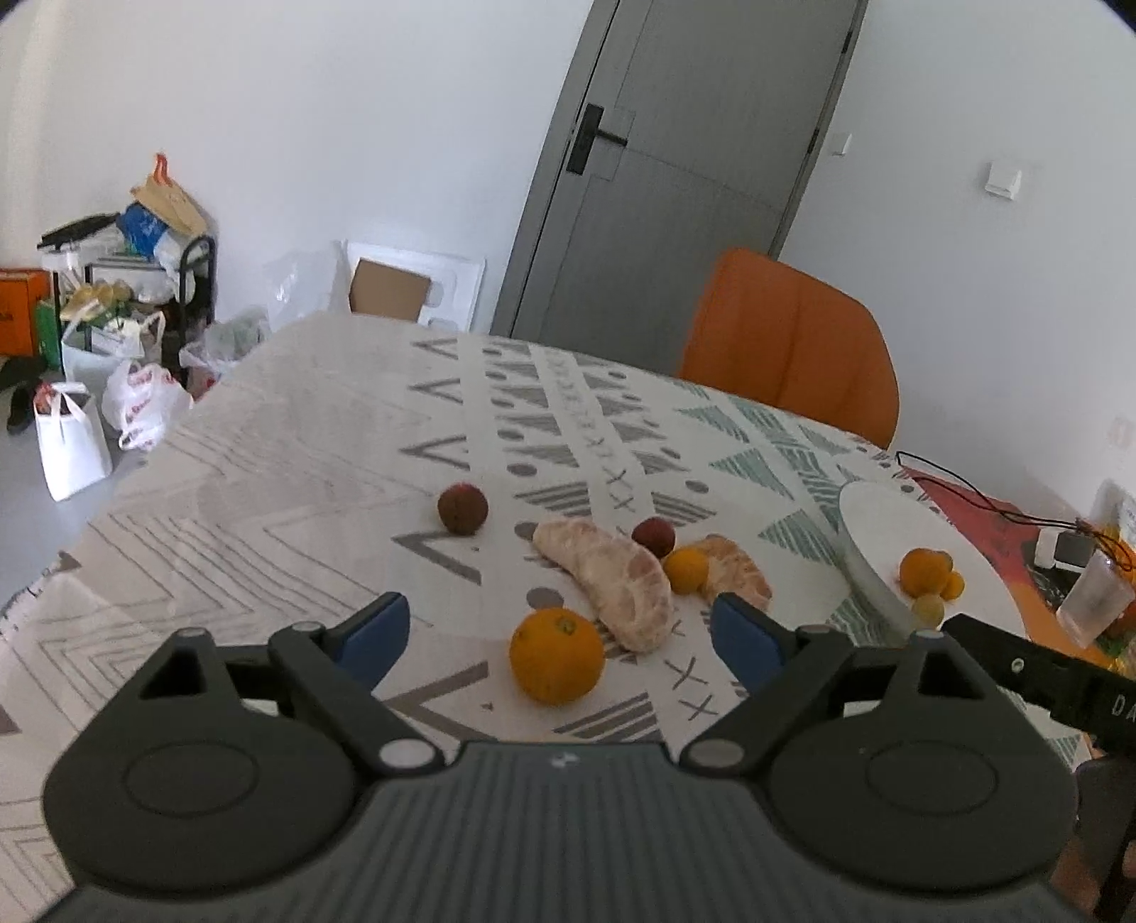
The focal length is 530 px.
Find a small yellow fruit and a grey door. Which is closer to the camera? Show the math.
Small yellow fruit: at (684, 570), depth ≈ 27.3 cm
Grey door: at (666, 178), depth ≈ 147.5 cm
Depths: 27.3 < 147.5
Closer: small yellow fruit
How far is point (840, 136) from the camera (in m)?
1.31
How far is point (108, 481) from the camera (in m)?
1.01
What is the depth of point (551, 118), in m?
1.33
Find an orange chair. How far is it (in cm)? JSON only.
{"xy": [789, 341], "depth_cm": 83.4}
